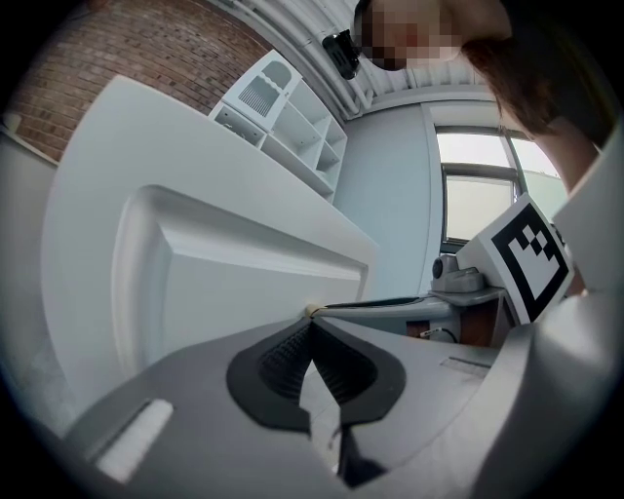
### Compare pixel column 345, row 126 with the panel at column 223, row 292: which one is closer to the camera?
The panel at column 223, row 292.

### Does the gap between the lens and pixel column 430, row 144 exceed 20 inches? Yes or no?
Yes.

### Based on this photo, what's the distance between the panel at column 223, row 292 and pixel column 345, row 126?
97.8 inches.

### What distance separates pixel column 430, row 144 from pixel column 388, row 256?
47.6 inches.

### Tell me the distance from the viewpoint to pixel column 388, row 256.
43.2 inches.

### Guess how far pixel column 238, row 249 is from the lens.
4.1 inches.

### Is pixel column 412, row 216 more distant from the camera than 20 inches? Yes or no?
Yes.

